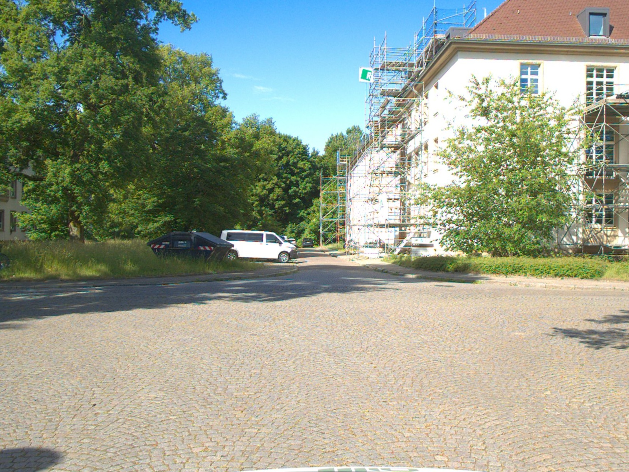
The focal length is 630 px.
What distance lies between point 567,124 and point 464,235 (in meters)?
7.13

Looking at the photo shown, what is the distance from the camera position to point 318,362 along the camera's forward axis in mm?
7899

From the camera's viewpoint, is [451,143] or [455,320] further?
[451,143]

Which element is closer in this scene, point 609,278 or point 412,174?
point 609,278

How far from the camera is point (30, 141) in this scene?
44882 mm

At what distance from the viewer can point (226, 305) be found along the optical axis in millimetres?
14562

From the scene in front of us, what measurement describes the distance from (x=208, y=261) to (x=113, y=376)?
68.9 ft

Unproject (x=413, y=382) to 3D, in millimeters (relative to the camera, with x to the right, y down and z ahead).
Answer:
(1097, 1547, 7014)

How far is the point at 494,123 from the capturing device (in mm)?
30581

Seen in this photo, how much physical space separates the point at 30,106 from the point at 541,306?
1371 inches

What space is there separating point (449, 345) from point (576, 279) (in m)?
17.2

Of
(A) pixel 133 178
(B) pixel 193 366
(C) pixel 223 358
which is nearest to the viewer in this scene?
(B) pixel 193 366

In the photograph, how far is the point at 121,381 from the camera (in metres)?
6.92

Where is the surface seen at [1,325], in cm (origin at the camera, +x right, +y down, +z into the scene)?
(-556, 151, 1148)

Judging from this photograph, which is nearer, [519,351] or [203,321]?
[519,351]

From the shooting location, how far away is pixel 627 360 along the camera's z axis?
8.46 m

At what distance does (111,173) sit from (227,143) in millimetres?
26219

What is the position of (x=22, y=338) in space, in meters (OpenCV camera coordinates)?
(-4.56, 1.53, 10.09)

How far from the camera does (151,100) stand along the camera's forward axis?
43.7 meters

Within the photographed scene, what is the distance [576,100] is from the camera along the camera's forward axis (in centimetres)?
3593

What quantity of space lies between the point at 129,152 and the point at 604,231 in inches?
1269

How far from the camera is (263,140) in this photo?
6959cm

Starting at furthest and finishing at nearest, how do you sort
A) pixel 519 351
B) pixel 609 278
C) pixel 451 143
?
pixel 451 143
pixel 609 278
pixel 519 351
